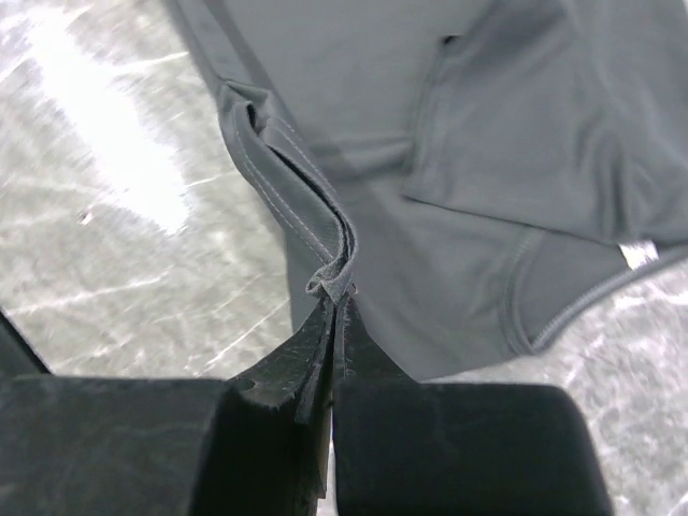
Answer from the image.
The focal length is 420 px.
- Please report the distance between the lens and the t-shirt at (473, 139).
- Somewhere near 256 mm.
- Can you estimate how far the surface at (622, 335) is from the t-shirt at (473, 139)?
- Estimated: 167 mm.
- How far is the surface at (360, 284) located from the surface at (112, 60)?
- Roughly 198 mm in a straight line.
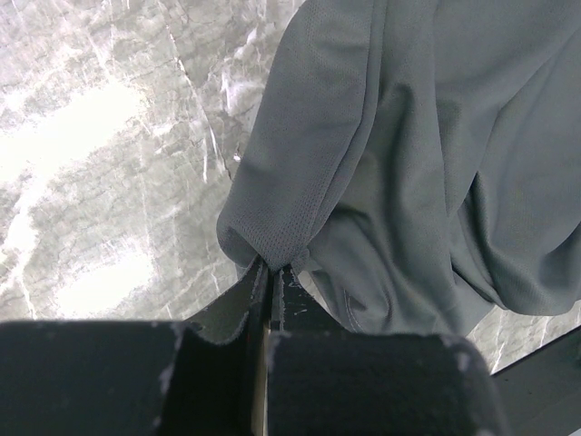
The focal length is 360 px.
- Please report the distance between the lens and the fabric at (408, 163).
- Somewhere near 196 mm.
- Can you estimate how far the fabric at (408, 163) is from the surface at (330, 46)?
- Estimated: 74 mm.
- How far is the surface at (92, 208) located from the surface at (137, 102)?
- Roughly 63 mm in a straight line.
